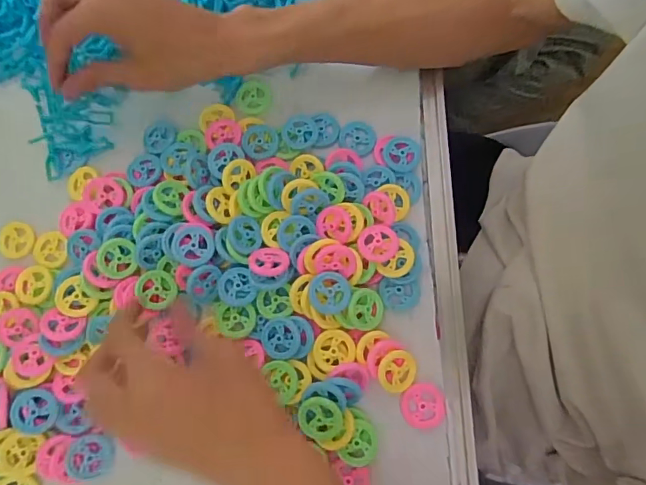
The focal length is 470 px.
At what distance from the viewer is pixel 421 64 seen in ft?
1.234

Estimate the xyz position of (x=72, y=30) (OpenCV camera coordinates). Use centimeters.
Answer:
(-16.3, -13.8, 30.3)

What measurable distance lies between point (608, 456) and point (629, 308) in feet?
0.412

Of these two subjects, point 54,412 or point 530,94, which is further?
point 530,94

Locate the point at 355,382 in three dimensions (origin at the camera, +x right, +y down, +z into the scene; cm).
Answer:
(2.3, 9.8, 33.0)

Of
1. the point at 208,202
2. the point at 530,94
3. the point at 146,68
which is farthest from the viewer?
the point at 530,94

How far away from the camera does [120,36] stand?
11.87 inches

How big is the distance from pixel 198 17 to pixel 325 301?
8.47 inches

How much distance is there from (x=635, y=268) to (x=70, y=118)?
452mm

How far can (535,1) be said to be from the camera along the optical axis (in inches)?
13.33

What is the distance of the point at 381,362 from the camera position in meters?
0.330

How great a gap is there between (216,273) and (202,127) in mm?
129

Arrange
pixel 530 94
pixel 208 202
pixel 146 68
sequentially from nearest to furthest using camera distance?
1. pixel 146 68
2. pixel 208 202
3. pixel 530 94

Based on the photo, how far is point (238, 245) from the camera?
348mm

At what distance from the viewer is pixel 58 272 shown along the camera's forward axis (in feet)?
1.193

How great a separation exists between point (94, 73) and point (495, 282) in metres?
0.360

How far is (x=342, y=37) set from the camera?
1.128 feet

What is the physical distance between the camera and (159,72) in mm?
322

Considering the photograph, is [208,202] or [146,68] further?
[208,202]

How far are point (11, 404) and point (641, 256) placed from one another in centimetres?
45.5

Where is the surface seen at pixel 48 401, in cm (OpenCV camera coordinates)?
(-19.3, 11.1, 33.1)

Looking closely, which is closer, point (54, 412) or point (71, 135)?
point (54, 412)

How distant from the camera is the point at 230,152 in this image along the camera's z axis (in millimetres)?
369
